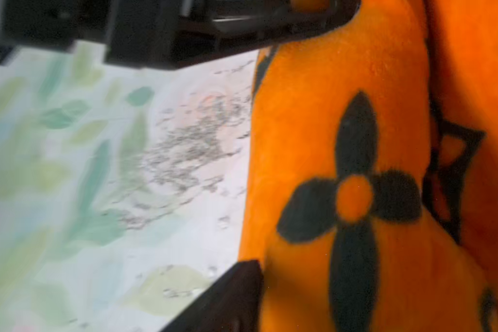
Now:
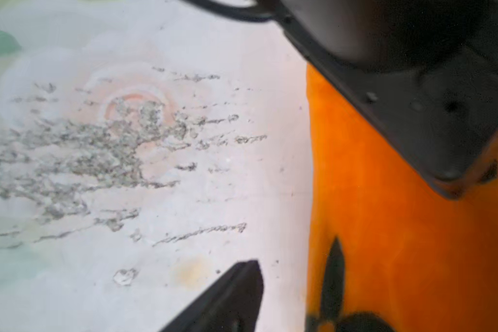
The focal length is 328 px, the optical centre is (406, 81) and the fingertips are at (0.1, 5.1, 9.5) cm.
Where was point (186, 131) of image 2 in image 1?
[240, 109]
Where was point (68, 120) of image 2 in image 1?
[180, 127]
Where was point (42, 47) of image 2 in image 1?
[162, 87]
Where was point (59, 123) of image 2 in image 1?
[176, 131]
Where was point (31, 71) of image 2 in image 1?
[160, 103]
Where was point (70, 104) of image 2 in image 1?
[179, 116]
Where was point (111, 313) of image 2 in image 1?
[219, 247]
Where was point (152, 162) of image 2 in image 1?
[225, 139]
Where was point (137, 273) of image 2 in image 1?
[229, 218]
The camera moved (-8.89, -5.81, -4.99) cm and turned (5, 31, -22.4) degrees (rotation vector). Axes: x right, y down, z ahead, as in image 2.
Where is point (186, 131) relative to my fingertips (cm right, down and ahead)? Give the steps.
In image 1: (240, 109)
Lens distortion: small
Corrected for the turn = (240, 109) rotated by (-5, -31, 22.4) degrees = (-115, 5)
Parallax in x = -115 - 186 = -301 px
Pixels from centre = -115 - 406 = -521 px
Depth = (focal length * move right - pixels from centre * move ahead) / parallax = (328 * (-8.89) - (-521) * (-4.99)) / (-301) = (-2915.92 - 2599.79) / (-301) = -5515.71 / (-301) = 18.3 cm
Right of the camera ~ -12.4 cm
Down from the camera ~ 2.6 cm
From the fingertips = (right, down, depth) - fingertips = (-12.4, 2.6, 18.3) - (0.1, 5.1, 9.5) = (-12.5, -2.5, 8.8) cm
Is that point where the fingertips would close? no
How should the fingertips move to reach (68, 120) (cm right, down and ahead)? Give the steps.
In image 1: (180, 127)
Lens distortion: small
Corrected for the turn = (180, 127) rotated by (-5, -31, 22.4) degrees = (-326, -23)
Parallax in x = -326 - 68 = -394 px
Pixels from centre = -326 - 406 = -732 px
Depth = (focal length * move right - pixels from centre * move ahead) / parallax = (328 * (-8.89) - (-732) * (-4.99)) / (-394) = (-2915.92 - 3652.68) / (-394) = -6568.6 / (-394) = 16.7 cm
Right of the camera ~ -17.3 cm
Down from the camera ~ 1.8 cm
From the fingertips = (right, down, depth) - fingertips = (-17.3, 1.8, 16.7) - (0.1, 5.1, 9.5) = (-17.4, -3.3, 7.2) cm
Is that point where the fingertips would close? no
